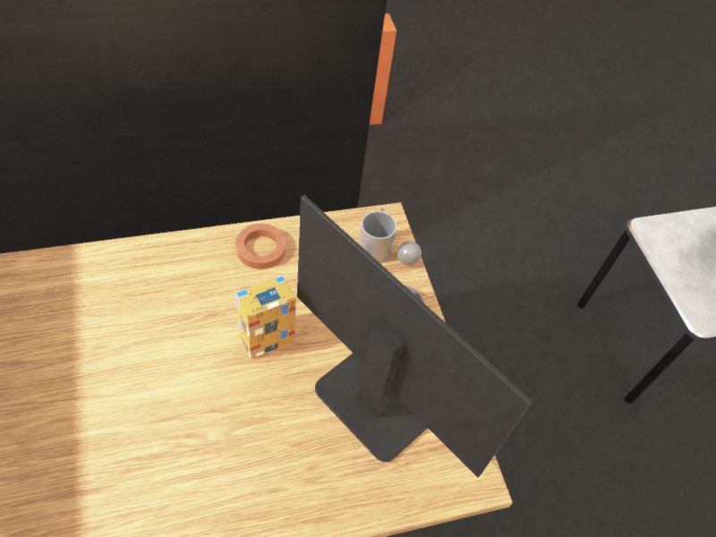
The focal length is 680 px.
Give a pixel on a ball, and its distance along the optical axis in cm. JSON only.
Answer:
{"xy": [409, 252], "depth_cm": 155.5}

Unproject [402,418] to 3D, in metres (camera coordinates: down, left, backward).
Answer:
(0.299, -0.088, -1.359)

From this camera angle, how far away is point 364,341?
126.9 centimetres

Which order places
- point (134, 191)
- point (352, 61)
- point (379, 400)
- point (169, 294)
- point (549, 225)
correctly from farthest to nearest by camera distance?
1. point (549, 225)
2. point (134, 191)
3. point (352, 61)
4. point (169, 294)
5. point (379, 400)

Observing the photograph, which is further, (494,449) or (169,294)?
(169,294)

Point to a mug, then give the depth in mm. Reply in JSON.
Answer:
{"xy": [379, 229], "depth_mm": 1606}

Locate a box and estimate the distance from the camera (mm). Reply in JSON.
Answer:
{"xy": [266, 316], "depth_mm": 1313}

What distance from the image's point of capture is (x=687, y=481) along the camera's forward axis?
83.35 inches

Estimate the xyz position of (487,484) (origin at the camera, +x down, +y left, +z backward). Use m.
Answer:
(0.414, -0.248, -1.306)

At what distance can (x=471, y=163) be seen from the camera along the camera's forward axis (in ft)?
9.372

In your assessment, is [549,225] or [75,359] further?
[549,225]

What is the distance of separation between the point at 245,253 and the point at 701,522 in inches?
62.72

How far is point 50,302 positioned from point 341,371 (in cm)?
63.7

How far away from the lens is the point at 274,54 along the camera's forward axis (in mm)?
1667

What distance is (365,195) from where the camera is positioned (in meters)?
2.693

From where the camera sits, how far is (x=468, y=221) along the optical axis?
2.664 meters

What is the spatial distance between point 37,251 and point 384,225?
0.784 m

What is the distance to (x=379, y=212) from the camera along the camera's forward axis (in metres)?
1.558

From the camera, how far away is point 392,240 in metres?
1.546

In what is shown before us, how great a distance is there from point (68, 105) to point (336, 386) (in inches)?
37.16
